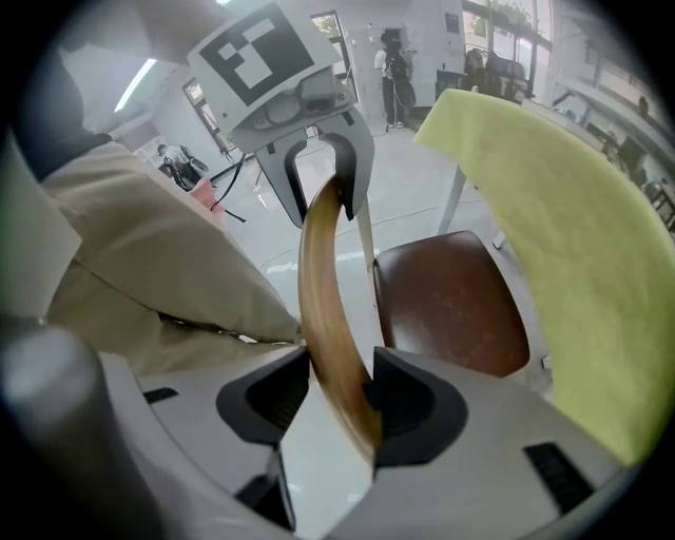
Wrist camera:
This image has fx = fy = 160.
Depth estimate for the point at (411, 134), please.
=> 184.2 cm.
i need the depth for the point at (403, 209)
=> 111.2 cm.
How far is the point at (353, 135) to the point at (411, 134)?
=> 279.3 cm.
Looking at this photo, what's the depth of the point at (319, 205)?
=> 15.0 cm.
